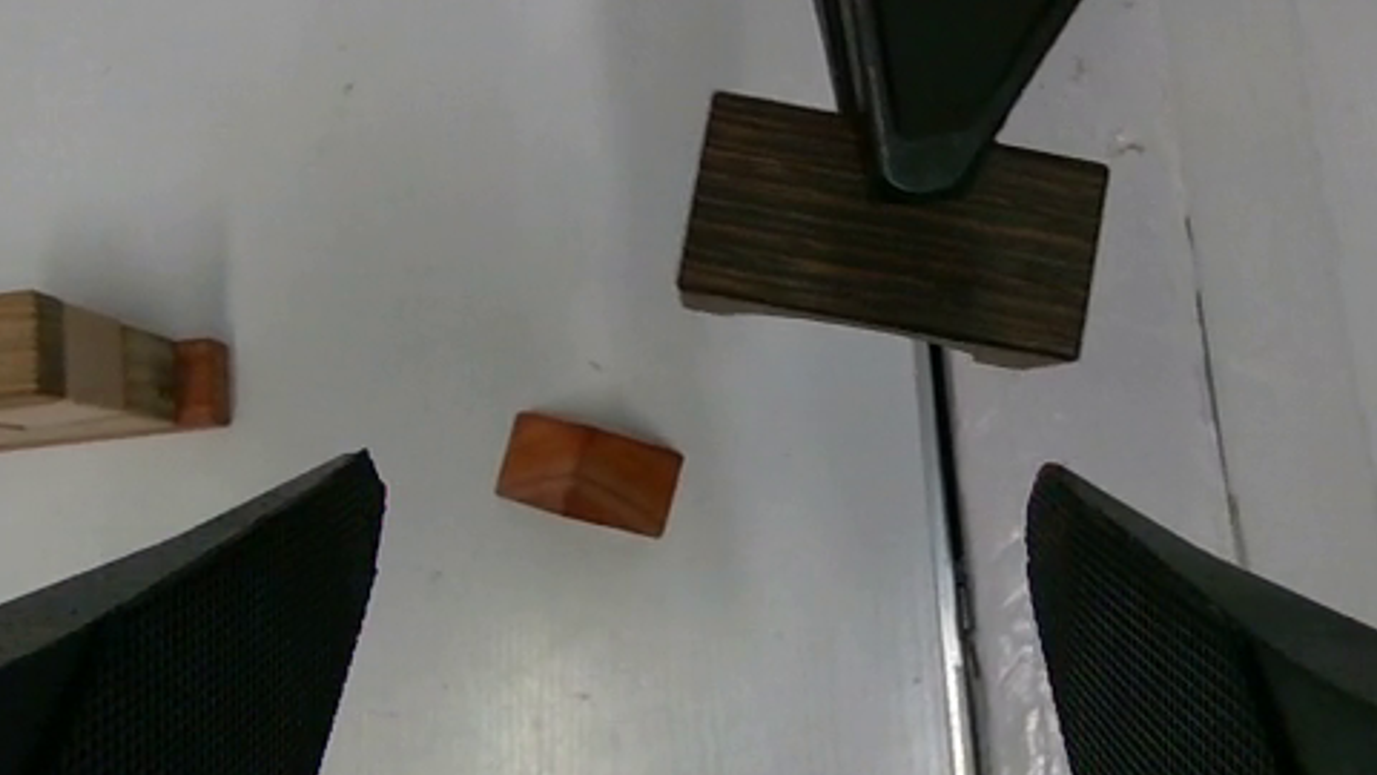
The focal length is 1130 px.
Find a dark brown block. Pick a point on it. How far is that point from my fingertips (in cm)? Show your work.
Where the fingertips would meet: at (697, 482), depth ≈ 14.9 cm
Dark brown block: at (985, 271), depth ≈ 16.1 cm
Forward = object depth - fingertip depth = 16.1 - 14.9 = 1.2 cm
Right of the fingertips ≈ 4.1 cm
Down from the fingertips ≈ -2.9 cm
Total distance = sqrt(forward^2 + right^2 + down^2) = sqrt(1.2^2 + 4.1^2 + (-2.9)^2) = 5.2 cm
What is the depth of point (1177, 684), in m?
0.096
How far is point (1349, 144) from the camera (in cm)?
41.1
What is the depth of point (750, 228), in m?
0.161
